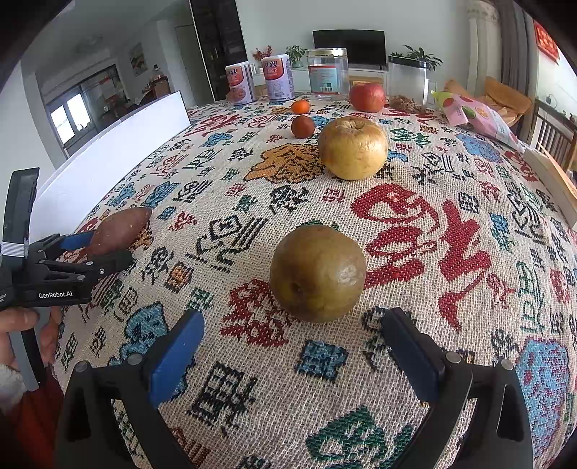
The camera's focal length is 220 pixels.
1. Reading the image line by line, starting at the top like a page of text, which of the yellow-brown round fruit at (x=317, y=267) or the red apple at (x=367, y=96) comes later?
the yellow-brown round fruit
2. Once the picture is rotated 180 degrees, which would have the larger top-origin y pixel value, the red apple or the yellow-brown round fruit at (x=317, y=267)?
the red apple
3. For a time-of-flight sensor at the lens, would the red apple or the yellow-brown round fruit at (x=317, y=267) return its echo earlier? Answer the red apple or the yellow-brown round fruit at (x=317, y=267).
the yellow-brown round fruit
